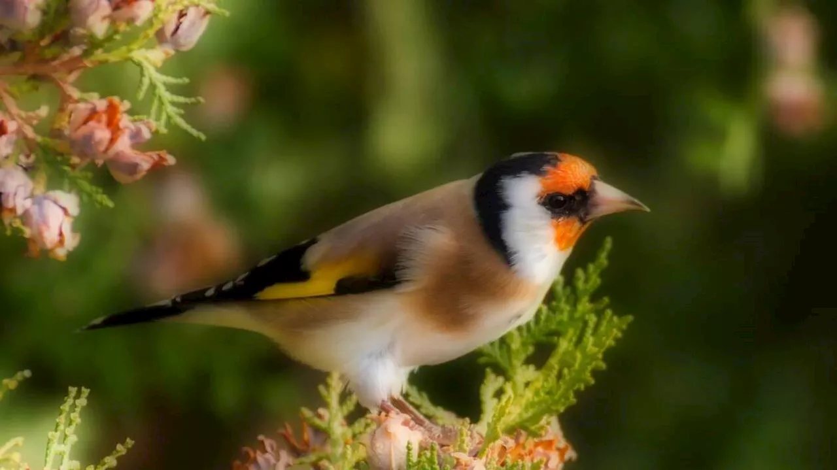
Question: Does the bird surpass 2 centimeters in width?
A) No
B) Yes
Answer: B)

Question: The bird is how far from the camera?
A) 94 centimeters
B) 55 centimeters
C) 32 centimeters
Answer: C)

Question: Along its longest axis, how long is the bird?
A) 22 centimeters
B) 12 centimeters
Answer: B)

